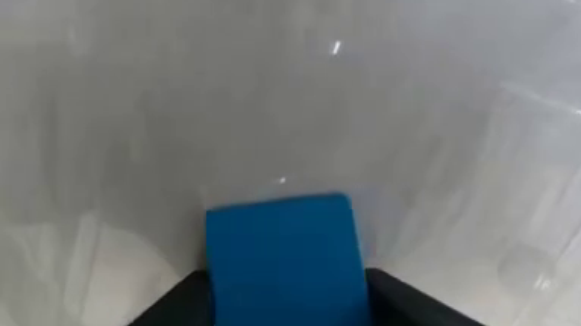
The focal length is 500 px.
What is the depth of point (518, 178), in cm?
10.3
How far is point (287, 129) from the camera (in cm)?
9.5
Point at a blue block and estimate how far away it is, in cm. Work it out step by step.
Position in the image: (282, 243)
Edges: (212, 285), (361, 265)
Apparent size = √((361 − 212)² + (285 − 265)²) = 150 px
True size ≈ 2.9 cm
Depth = focal length × true size ÷ apparent size = 500 × 2.9 ÷ 150 = 9.7 cm
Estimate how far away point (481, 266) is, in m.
0.112
